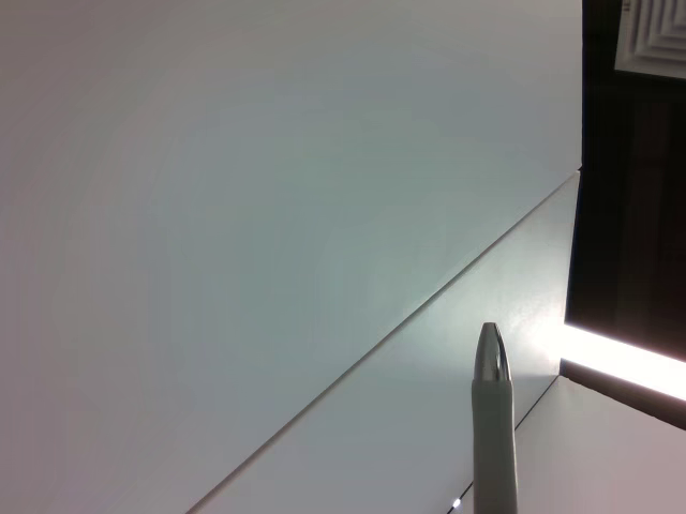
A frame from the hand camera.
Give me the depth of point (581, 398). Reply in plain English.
The range from the camera to point (581, 398) is 110.9 cm.
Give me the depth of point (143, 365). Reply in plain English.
The range from the camera to point (143, 365) is 44.8 cm.
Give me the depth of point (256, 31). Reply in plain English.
The range from the camera to point (256, 31) is 44.4 cm.
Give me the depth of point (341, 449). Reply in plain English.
The range from the camera to point (341, 449) is 66.3 cm.
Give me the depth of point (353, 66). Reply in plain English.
The range from the camera to point (353, 66) is 52.2 cm.
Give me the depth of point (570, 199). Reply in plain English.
The range from the camera to point (570, 199) is 96.0 cm.
